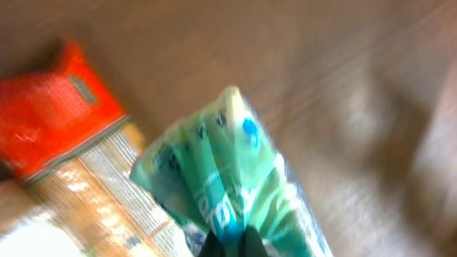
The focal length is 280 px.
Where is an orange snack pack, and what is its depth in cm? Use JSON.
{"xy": [38, 124], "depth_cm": 18.6}
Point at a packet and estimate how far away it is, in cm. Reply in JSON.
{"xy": [239, 182], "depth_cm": 9.1}
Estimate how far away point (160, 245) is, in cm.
21.8
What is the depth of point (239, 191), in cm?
9.0
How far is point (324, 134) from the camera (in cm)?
29.0
